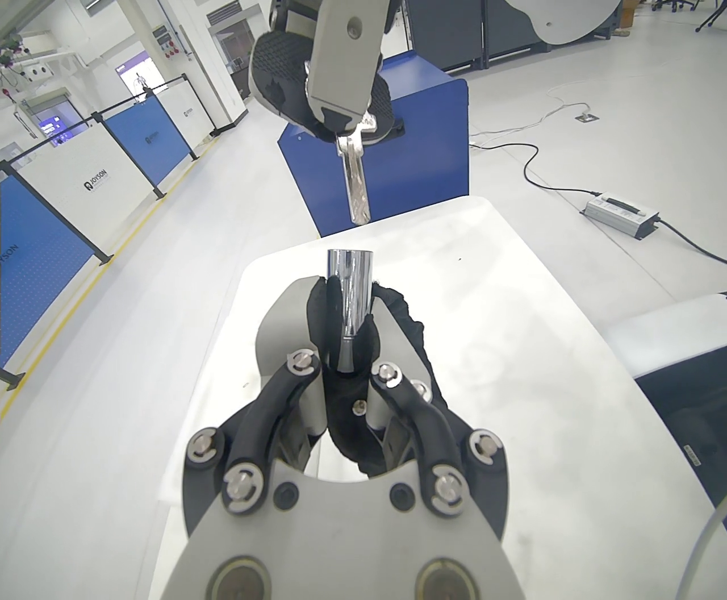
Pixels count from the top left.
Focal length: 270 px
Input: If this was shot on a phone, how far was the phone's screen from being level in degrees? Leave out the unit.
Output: 45
